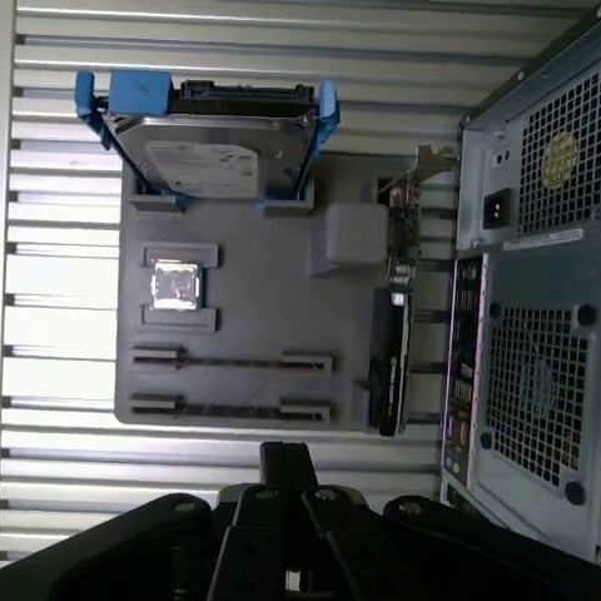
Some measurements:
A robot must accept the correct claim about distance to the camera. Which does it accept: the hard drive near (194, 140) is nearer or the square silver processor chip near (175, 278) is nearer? the hard drive is nearer
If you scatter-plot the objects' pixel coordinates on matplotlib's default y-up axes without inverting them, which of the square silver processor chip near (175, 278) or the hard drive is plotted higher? the square silver processor chip
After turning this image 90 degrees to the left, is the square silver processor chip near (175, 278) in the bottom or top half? bottom
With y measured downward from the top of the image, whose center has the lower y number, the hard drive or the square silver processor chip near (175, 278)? the hard drive
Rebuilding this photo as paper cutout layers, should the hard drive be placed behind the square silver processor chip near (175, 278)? no
